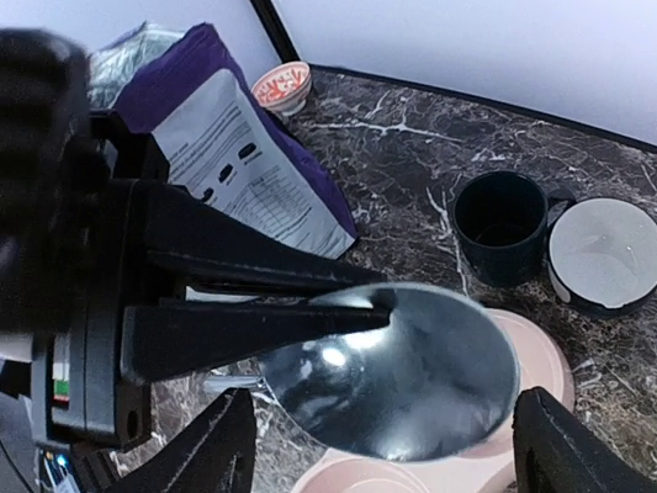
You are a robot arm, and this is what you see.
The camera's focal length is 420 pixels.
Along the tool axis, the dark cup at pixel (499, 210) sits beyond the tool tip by 0.31 m.
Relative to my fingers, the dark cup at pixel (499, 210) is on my right.
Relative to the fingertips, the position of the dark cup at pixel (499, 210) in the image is higher.
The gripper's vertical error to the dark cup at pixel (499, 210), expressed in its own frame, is 0.11 m down.
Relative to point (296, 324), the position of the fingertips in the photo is lower.
